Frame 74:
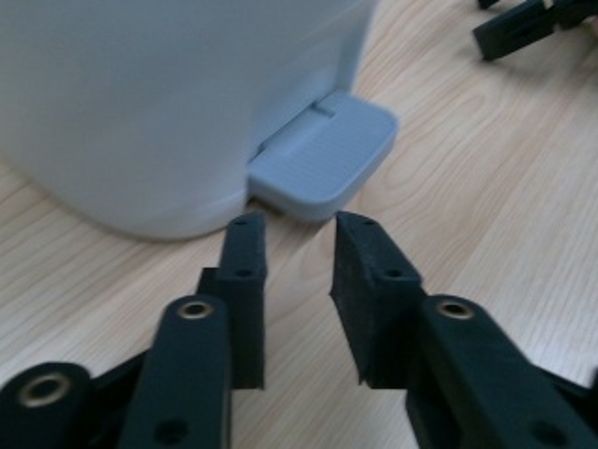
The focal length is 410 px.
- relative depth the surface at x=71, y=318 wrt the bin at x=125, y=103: 1.0 inches
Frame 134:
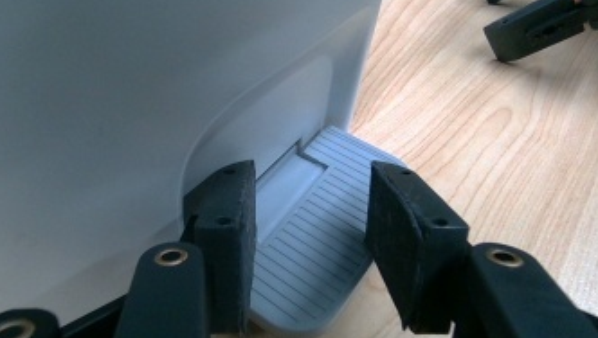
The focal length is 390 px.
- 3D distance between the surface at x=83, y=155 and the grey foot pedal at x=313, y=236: 2.6 inches
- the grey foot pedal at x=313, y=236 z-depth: 4.4 inches
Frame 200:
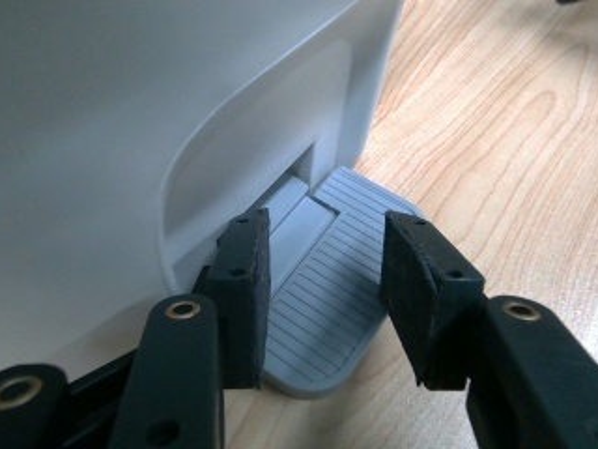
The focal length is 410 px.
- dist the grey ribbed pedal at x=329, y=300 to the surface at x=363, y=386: 1.1 inches
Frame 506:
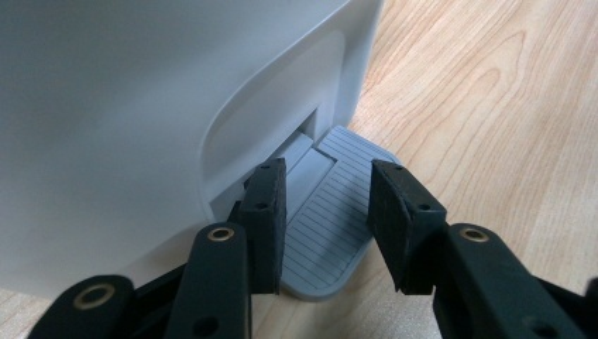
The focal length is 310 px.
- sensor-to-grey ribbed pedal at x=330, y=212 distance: 4.4 inches
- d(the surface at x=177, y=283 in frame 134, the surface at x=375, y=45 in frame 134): 8.2 inches
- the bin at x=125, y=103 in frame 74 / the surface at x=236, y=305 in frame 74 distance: 3.0 inches
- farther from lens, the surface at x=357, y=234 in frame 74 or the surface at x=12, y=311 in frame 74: The surface at x=12, y=311 in frame 74
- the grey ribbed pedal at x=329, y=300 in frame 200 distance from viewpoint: 4.1 inches
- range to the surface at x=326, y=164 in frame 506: 5.3 inches
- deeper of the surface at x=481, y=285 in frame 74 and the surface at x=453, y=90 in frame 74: The surface at x=453, y=90 in frame 74
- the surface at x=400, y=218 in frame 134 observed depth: 3.3 inches
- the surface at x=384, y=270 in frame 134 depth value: 3.6 inches
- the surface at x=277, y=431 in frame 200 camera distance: 4.1 inches
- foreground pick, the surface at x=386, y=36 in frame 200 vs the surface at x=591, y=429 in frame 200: The surface at x=591, y=429 in frame 200
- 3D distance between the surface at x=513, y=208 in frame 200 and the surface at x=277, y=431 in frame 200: 4.3 inches
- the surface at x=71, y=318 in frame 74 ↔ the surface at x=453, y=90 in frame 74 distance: 9.5 inches
